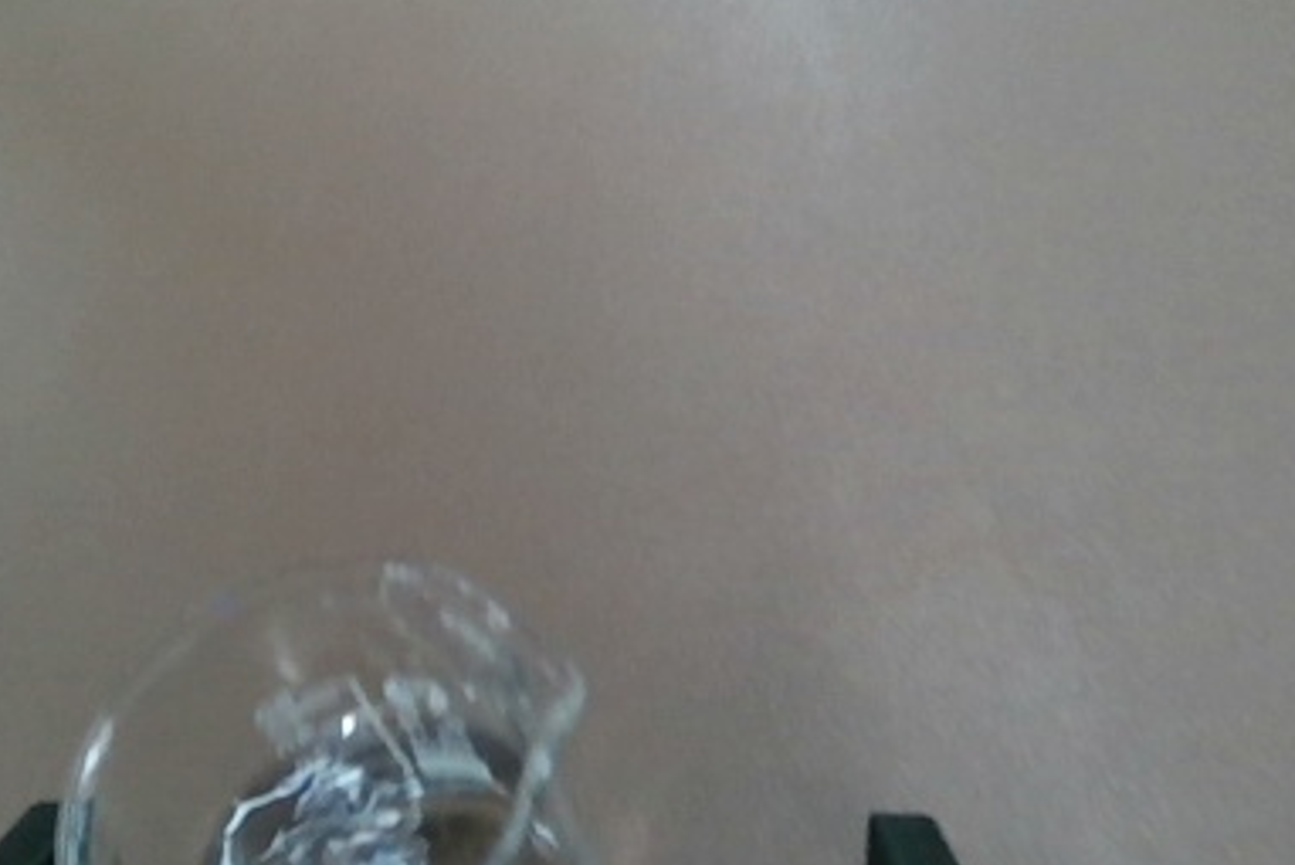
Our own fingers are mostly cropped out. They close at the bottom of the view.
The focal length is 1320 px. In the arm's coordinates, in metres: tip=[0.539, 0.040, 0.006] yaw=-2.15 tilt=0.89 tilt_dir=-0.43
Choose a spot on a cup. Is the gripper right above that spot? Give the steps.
Cup: pixel (320, 856)
Going straight down, the gripper lands at: (494, 839)
Error right in the picture ≈ -0.018 m
Error up in the picture ≈ -0.006 m
Picture right, in the arm's axes = (cos(yaw), sin(yaw)) = (cos(-2.15), sin(-2.15)) = (-0.547, -0.837)
Picture up, in the arm's axes = (-sin(yaw), cos(yaw)) = (0.837, -0.547)
Move = error right × picture right + error up × picture up = -0.018 × (-0.547, -0.837) + (-0.006) × (0.837, -0.547) = (0.005, 0.018) m
New position = tip + move = (0.539, 0.040) + (0.005, 0.018) = (0.544, 0.058) m
Length of the move = √(0.005² + 0.018²) = 0.019 m
Lined up (within 0.02 m)? 0.019 < 0.02, so yes
